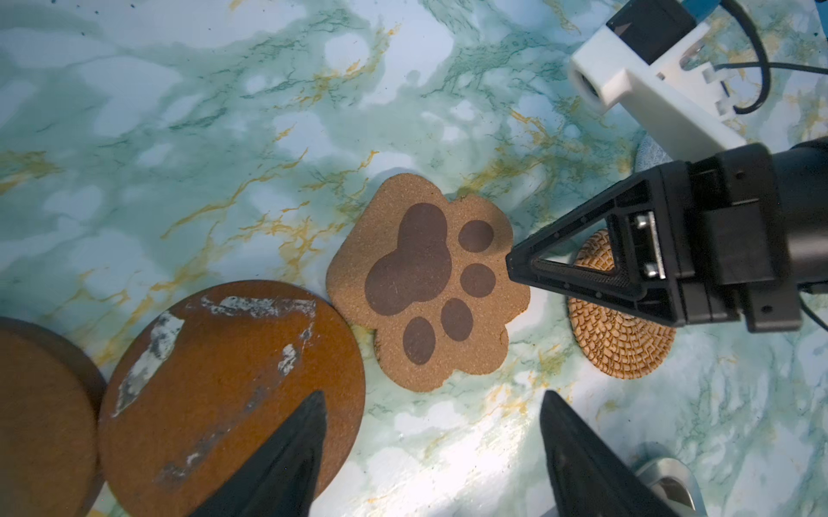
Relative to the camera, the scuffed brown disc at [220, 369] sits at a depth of 0.134 meters.
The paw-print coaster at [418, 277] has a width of 0.115 meters.
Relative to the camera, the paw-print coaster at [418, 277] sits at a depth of 0.173 meters.
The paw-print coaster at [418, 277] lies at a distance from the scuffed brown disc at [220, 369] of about 0.105 meters.
